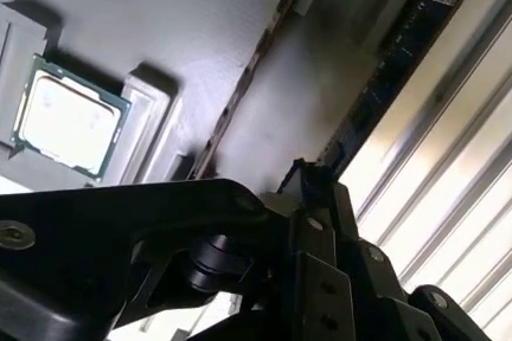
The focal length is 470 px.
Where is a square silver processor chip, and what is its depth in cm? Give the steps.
Position in the image: (70, 120)
Edge pixels: (23, 101), (118, 137)
Size in the image = √((118 - 23)² + (137 - 101)²) = 102 px
Physical size ≈ 3.7 cm
Distance = focal length · physical size / size in the image = 470 · 3.7 / 102 = 17.0 cm
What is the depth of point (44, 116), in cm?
17.6
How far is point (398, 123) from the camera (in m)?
0.195
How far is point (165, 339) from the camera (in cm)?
25.5
